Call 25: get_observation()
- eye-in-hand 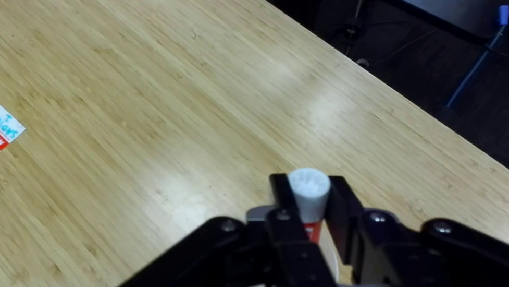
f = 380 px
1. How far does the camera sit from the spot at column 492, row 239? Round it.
Roughly 0.12m
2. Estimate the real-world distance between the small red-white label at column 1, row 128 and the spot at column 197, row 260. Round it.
Roughly 0.43m
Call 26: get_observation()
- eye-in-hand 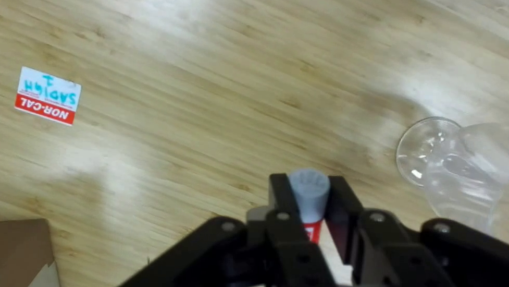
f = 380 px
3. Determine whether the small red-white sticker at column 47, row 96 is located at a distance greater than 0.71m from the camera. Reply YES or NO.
NO
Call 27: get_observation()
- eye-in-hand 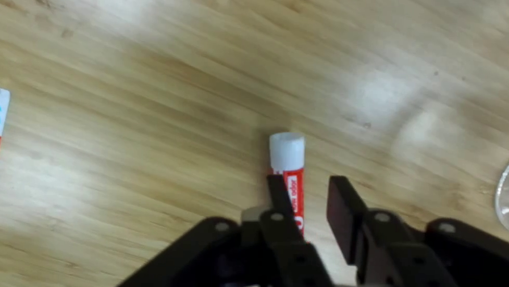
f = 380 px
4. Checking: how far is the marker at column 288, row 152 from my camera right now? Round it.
Roughly 0.20m
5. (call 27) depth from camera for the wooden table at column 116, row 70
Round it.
Roughly 0.19m
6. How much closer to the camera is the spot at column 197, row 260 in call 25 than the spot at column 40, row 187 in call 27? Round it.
0.10m
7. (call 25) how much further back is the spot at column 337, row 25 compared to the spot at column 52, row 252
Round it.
Roughly 1.11m
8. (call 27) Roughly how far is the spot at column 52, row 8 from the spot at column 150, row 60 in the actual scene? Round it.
Roughly 0.05m
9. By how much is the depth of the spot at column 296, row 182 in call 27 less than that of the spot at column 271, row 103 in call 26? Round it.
0.13m
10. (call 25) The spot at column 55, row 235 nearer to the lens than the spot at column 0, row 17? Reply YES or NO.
YES
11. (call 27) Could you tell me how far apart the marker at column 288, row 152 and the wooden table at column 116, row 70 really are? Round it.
Roughly 0.10m
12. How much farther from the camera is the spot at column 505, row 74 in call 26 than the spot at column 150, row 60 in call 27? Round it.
0.15m
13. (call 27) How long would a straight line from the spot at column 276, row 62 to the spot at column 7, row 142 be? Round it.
Roughly 0.14m
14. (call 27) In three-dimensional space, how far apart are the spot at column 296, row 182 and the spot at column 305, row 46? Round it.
Roughly 0.07m
